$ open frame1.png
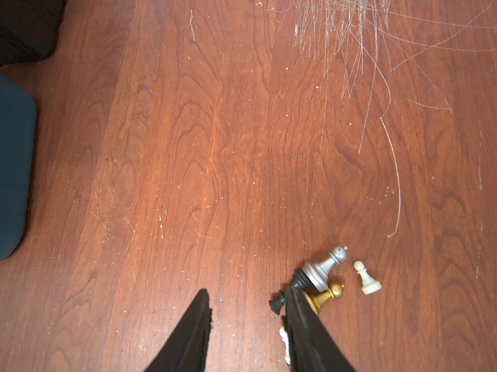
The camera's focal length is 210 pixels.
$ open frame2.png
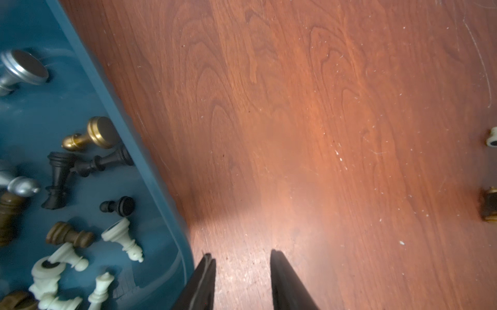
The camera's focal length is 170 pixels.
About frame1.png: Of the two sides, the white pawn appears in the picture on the right.
